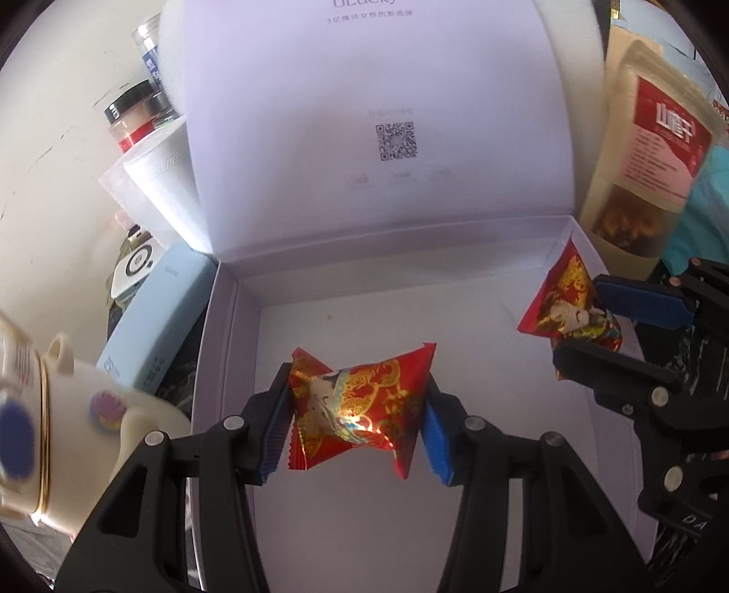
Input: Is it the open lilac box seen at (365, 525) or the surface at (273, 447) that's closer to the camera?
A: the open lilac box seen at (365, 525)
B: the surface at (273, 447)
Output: B
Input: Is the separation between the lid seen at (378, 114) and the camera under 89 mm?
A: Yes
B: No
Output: B
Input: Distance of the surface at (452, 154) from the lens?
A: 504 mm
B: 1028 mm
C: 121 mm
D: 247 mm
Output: C
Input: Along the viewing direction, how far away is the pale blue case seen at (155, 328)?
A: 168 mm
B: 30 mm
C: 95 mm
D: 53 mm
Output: A
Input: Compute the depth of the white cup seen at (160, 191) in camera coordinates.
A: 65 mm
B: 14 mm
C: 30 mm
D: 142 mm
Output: D
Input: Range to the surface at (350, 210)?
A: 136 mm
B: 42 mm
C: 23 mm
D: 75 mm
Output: A
